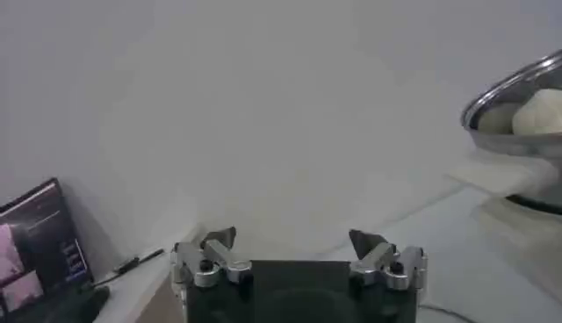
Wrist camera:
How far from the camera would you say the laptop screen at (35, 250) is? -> 66.2 centimeters.
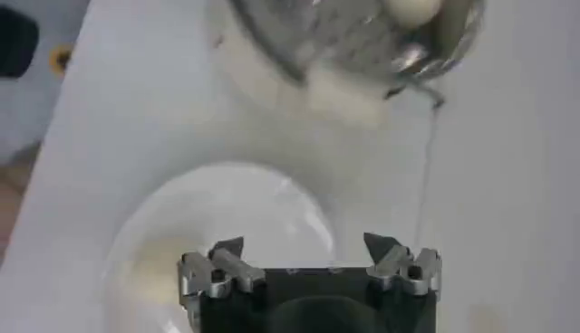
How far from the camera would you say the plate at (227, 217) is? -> 41.4 centimeters.
